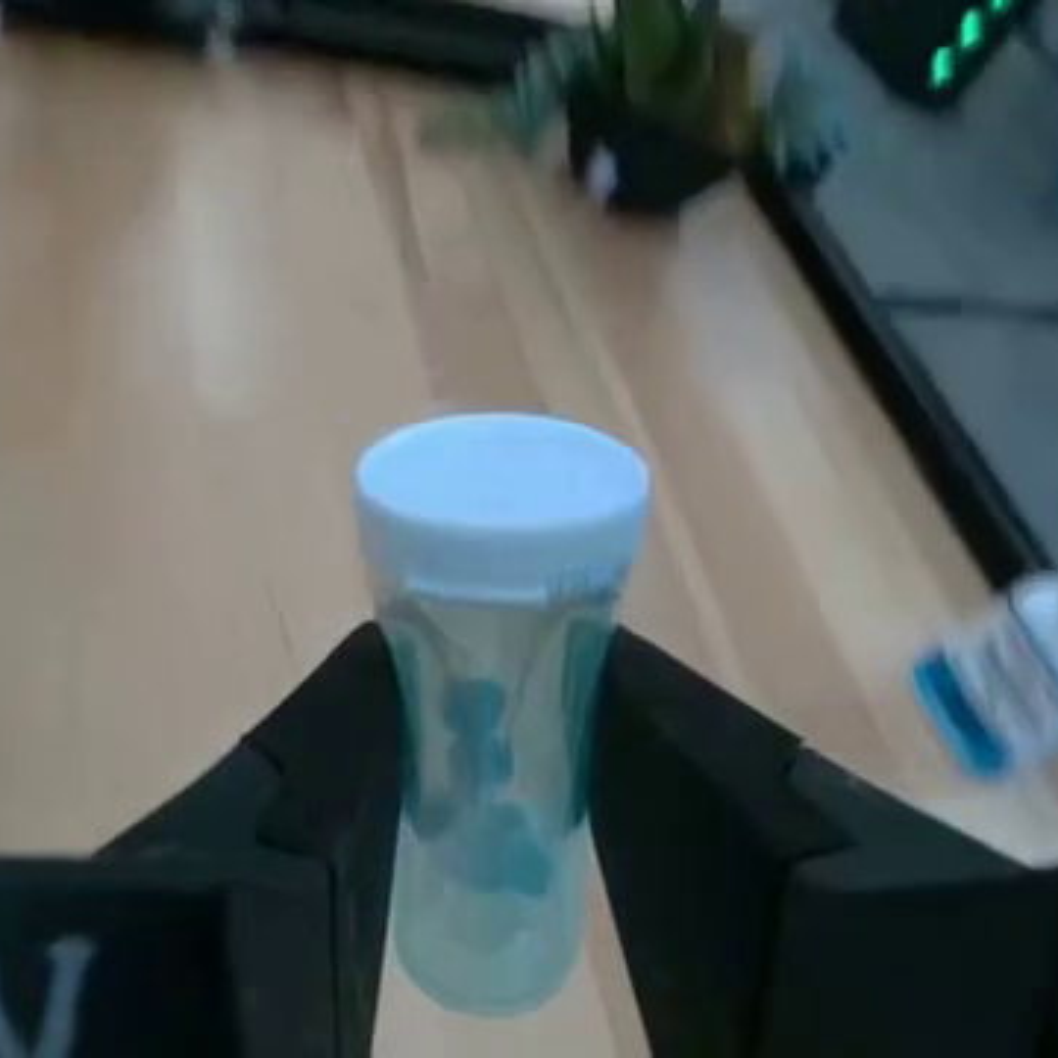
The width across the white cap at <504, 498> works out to 1.0 inches.
